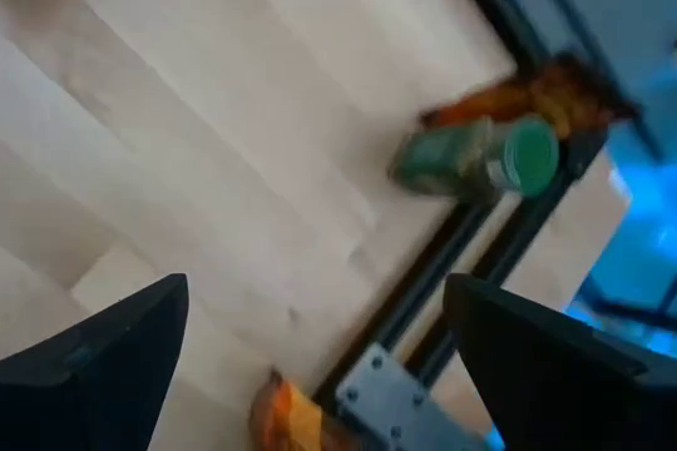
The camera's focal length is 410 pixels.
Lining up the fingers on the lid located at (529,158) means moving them 13.9 centimeters to the right and 0.8 centimeters up.
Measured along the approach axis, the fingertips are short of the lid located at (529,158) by 14.6 centimeters.
